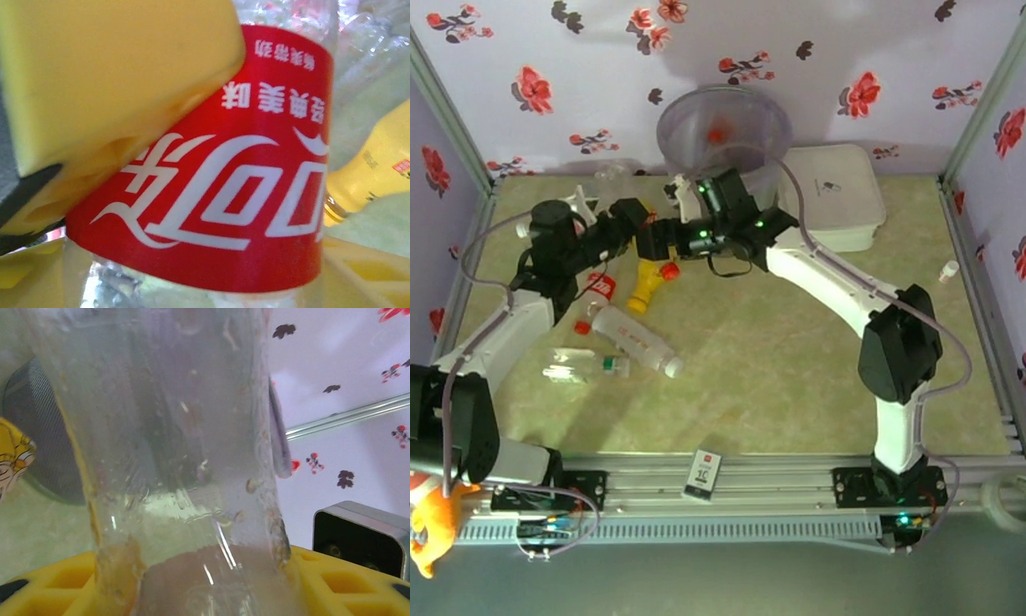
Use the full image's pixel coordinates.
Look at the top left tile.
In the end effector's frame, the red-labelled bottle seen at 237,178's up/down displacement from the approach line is 4.5 centimeters up.
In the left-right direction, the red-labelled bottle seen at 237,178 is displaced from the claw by 0.8 centimeters to the right.
